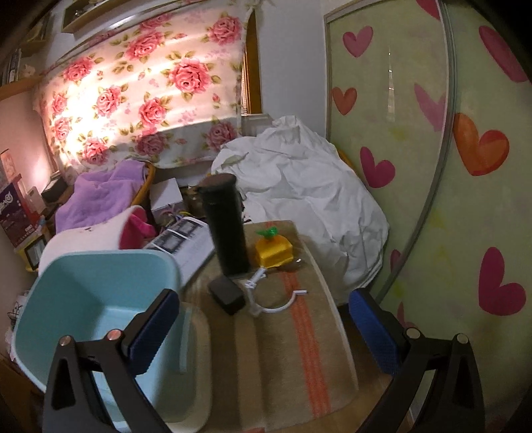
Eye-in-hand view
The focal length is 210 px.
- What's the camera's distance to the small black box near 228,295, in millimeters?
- 345 millimeters
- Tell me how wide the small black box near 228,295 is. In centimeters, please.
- 4.9 centimeters
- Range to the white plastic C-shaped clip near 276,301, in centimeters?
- 37.0 centimeters
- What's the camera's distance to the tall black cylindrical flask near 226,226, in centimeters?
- 35.3 centimeters
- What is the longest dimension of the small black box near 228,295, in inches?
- 2.9 inches
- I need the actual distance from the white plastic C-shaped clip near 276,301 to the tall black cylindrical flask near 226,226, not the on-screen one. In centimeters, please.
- 16.7 centimeters
